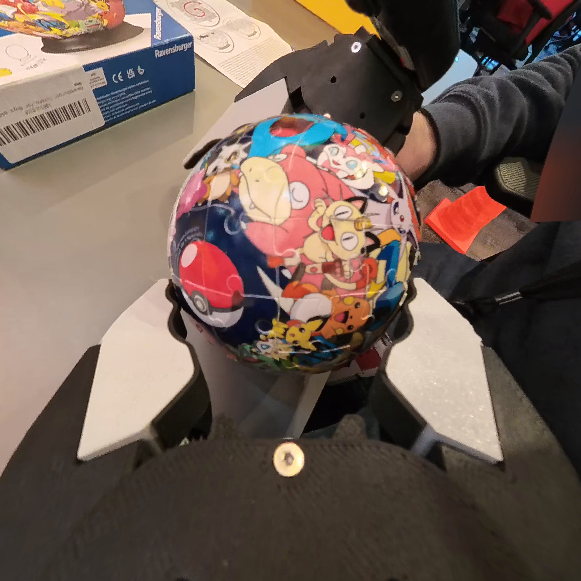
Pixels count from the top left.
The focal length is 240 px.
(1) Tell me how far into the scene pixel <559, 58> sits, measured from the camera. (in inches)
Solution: Roughly 9.7 inches
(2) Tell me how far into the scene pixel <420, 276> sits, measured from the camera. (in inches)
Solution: Roughly 12.3 inches
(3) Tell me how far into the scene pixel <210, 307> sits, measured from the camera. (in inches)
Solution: Roughly 3.6 inches
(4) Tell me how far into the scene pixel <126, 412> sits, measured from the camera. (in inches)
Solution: Roughly 2.4 inches
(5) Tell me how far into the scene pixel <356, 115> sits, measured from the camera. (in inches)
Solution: Roughly 6.1 inches
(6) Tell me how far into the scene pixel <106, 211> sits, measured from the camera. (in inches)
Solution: Roughly 7.5 inches
